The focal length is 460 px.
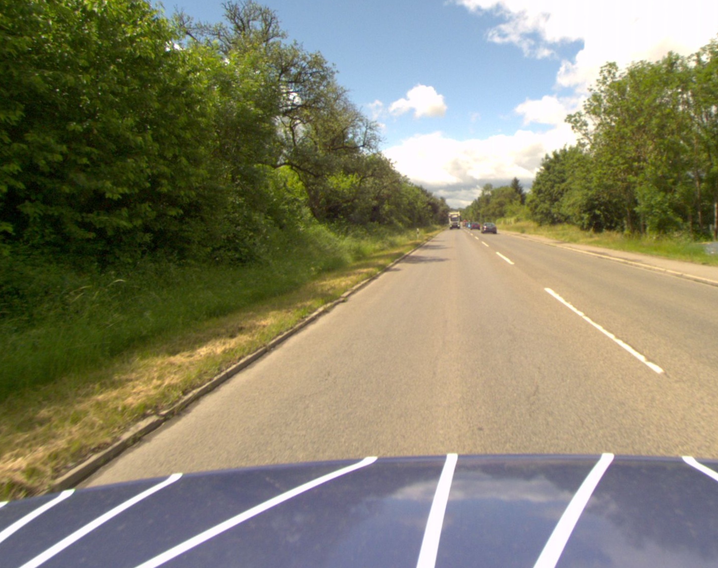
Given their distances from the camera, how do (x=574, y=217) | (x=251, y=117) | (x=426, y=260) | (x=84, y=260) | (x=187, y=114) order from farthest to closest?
(x=574, y=217)
(x=426, y=260)
(x=251, y=117)
(x=187, y=114)
(x=84, y=260)

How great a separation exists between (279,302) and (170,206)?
3487 millimetres

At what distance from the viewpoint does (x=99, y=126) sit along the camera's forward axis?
333 inches

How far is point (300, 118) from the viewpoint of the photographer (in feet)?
81.3

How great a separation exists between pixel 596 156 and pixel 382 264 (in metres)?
25.8

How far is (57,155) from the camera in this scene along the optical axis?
821cm

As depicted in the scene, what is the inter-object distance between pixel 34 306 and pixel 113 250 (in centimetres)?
285

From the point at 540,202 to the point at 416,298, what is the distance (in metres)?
54.0

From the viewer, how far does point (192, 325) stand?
8.35m

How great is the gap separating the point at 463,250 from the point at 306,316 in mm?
18856

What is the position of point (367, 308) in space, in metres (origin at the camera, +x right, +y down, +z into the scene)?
(0.27, 0.47, 9.51)

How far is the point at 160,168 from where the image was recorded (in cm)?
1048

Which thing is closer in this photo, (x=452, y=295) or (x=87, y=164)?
(x=87, y=164)

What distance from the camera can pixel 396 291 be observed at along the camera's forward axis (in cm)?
1158

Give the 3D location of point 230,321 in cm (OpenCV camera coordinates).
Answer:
(-223, 63, 934)

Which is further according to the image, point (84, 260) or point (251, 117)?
point (251, 117)

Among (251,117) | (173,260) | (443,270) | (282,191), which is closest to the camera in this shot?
(173,260)

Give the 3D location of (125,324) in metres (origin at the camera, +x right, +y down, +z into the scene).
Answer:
(-3.62, 0.59, 8.53)

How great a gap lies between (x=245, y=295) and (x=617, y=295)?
815 cm

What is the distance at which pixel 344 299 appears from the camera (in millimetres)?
10603

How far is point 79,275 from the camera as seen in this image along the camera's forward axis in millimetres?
9898

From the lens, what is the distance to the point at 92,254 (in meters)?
9.92

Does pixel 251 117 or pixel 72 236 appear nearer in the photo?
pixel 72 236
